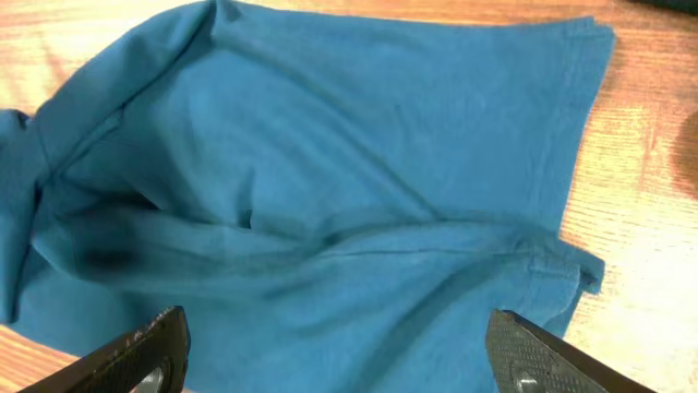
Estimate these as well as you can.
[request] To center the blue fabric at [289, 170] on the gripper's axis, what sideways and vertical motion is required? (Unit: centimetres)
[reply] left 4.4 cm, then down 2.5 cm
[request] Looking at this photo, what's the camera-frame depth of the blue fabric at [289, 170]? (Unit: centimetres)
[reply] ~27.4 cm
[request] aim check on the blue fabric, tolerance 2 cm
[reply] no
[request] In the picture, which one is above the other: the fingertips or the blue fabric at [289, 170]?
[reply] the blue fabric at [289, 170]
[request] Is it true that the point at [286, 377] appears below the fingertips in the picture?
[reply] yes
